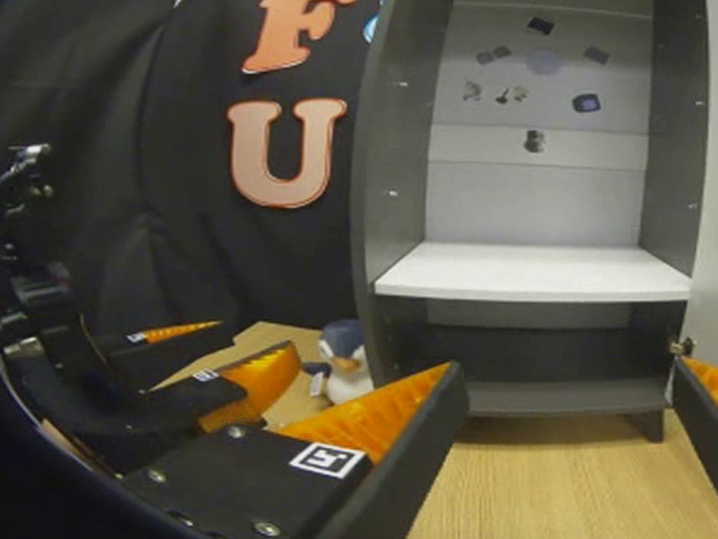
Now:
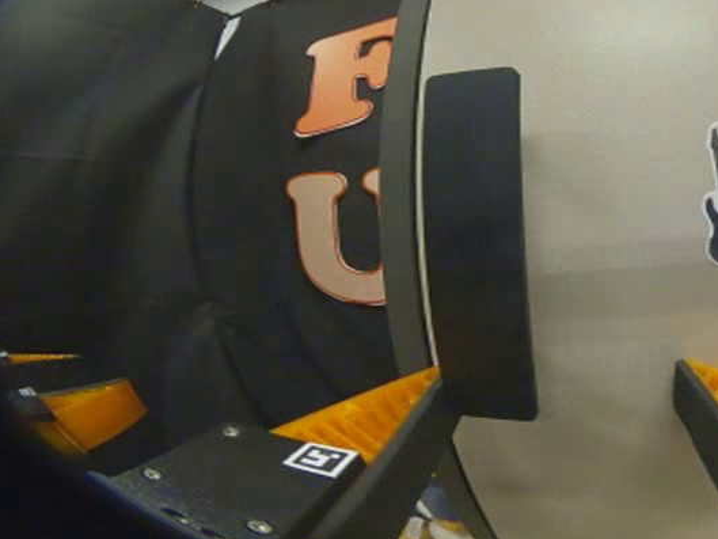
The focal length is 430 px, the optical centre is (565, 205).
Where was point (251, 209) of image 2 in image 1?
[194, 130]
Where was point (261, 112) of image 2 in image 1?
[213, 50]
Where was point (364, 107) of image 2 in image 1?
[302, 53]
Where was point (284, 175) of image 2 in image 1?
[227, 102]
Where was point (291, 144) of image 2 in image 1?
[236, 78]
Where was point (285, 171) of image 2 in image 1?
[228, 99]
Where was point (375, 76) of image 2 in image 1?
[315, 29]
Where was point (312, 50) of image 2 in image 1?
[266, 3]
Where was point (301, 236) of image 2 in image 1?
[235, 152]
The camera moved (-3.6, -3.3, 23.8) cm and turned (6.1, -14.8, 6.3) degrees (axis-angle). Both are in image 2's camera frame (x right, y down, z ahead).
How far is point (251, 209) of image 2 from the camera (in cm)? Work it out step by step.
In image 1: (194, 130)
Lens distortion: too large to triangulate
Depth by eye ≈ 71.3 cm
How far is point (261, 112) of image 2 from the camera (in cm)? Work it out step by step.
In image 1: (213, 50)
Lens distortion: too large to triangulate
Depth by eye ≈ 74.4 cm
